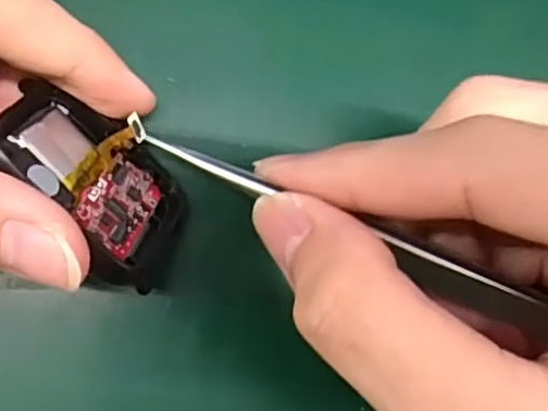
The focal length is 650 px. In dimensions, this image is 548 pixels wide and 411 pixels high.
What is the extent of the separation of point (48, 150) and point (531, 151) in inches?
3.66

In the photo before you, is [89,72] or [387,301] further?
[89,72]

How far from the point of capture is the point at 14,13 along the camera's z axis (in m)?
0.119

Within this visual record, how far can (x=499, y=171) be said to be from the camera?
112 millimetres

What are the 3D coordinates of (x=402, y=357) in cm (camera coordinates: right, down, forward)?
(2.2, 2.6, 11.3)

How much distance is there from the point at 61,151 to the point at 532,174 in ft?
0.304

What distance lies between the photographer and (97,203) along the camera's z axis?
139 mm

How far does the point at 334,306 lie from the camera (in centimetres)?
11.6

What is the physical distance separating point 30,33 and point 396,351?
0.090 meters

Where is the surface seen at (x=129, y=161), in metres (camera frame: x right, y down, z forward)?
(-0.034, -0.010, 0.154)

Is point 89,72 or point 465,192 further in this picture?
point 89,72

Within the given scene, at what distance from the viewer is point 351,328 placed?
115 millimetres

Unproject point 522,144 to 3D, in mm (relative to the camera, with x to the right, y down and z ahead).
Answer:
(41, -10, 110)

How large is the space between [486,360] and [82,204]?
0.084 meters

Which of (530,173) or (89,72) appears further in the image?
(89,72)

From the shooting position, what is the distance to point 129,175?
151 mm

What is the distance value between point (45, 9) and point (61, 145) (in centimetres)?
2.9

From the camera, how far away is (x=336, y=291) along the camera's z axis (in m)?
0.116

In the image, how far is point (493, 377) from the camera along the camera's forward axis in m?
0.110

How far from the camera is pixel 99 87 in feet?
0.458
